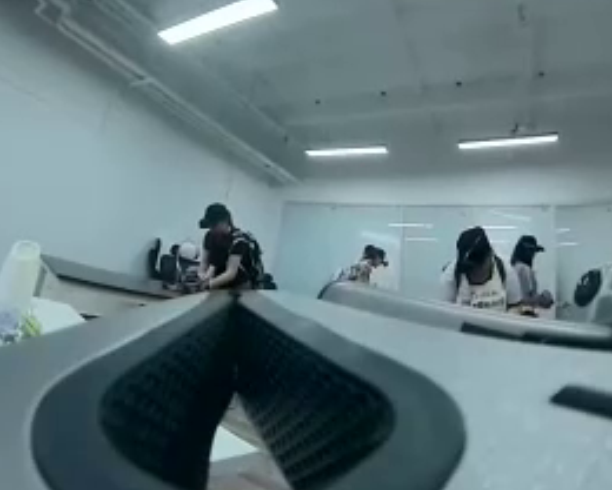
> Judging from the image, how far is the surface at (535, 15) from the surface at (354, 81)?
Approx. 2.30 meters.
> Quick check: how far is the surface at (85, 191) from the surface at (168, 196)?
Approx. 1.15 meters.
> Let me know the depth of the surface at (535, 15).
Approx. 2.78 meters.
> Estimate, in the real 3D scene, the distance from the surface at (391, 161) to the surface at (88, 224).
Approx. 4.39 meters.
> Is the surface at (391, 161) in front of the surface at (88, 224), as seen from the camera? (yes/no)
No.
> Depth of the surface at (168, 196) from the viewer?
Approx. 4.29 meters.
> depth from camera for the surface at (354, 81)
Approx. 4.35 meters.
